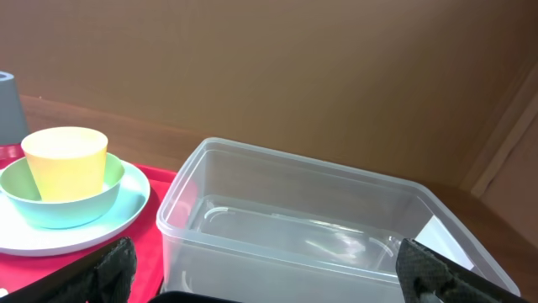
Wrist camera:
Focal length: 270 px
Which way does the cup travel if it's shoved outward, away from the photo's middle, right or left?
Left.

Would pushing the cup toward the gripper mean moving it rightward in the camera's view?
Yes.

